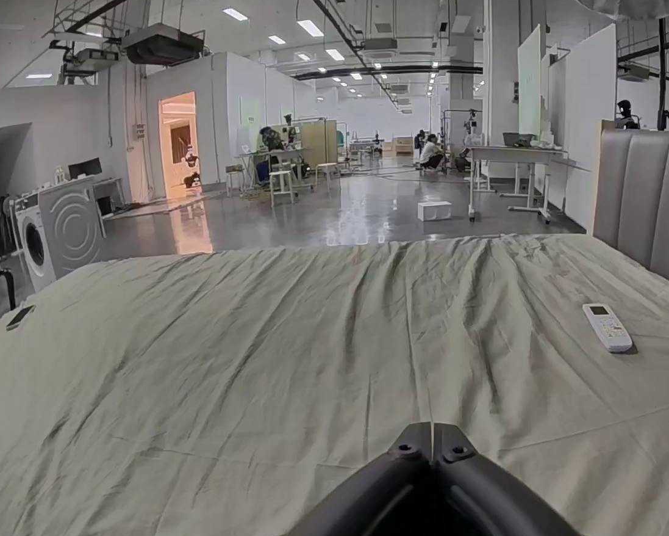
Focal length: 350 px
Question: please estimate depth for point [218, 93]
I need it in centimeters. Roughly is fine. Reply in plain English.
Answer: From where the picture was taken, point [218, 93] is about 648 centimeters away.

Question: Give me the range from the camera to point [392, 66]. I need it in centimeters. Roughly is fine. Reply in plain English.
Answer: Point [392, 66] has a depth from the camera of 664 centimeters.

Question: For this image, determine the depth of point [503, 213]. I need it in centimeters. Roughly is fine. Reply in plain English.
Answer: Relative to the camera, point [503, 213] sits at a depth of 333 centimeters.

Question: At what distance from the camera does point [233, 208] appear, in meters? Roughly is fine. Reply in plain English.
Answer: Point [233, 208] lies at roughly 5.22 meters from the camera.

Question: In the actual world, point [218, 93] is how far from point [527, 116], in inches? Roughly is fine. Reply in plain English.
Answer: Taking depth into account, point [218, 93] and point [527, 116] are 232 inches apart.

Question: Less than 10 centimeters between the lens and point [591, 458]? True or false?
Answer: false

